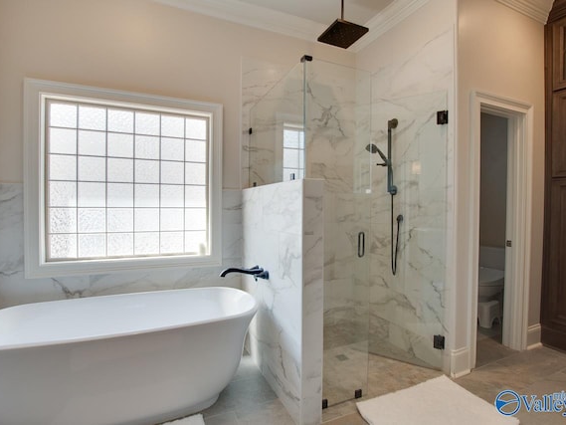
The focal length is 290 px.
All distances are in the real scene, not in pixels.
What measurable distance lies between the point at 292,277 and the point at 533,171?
243 cm

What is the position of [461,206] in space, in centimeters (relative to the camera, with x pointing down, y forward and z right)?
(-4, 223, 134)

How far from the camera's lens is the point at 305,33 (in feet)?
9.55

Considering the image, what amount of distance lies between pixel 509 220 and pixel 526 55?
1.44m

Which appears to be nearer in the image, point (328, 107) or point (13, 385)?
point (13, 385)

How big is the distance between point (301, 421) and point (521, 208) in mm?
2483

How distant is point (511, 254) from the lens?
262 cm

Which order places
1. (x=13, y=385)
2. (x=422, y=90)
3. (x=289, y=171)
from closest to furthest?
(x=13, y=385), (x=289, y=171), (x=422, y=90)

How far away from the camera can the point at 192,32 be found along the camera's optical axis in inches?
98.3

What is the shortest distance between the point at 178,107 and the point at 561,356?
3864mm

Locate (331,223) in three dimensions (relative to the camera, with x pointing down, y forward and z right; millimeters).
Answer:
(83, 2195, 363)

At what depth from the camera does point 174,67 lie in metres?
2.44

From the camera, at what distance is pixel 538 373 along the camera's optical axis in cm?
226

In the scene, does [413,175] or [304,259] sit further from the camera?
[413,175]

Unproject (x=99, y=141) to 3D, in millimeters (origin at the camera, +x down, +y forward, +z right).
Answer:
(-579, 2329, -1504)

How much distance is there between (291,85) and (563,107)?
94.0 inches

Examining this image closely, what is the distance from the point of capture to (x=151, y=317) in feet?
7.25

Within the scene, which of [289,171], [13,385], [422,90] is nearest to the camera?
[13,385]

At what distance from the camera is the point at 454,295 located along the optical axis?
2220mm

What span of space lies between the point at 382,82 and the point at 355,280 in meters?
1.94

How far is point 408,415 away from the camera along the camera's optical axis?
1.77 metres

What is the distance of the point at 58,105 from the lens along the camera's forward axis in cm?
218

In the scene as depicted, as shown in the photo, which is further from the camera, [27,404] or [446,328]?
[446,328]
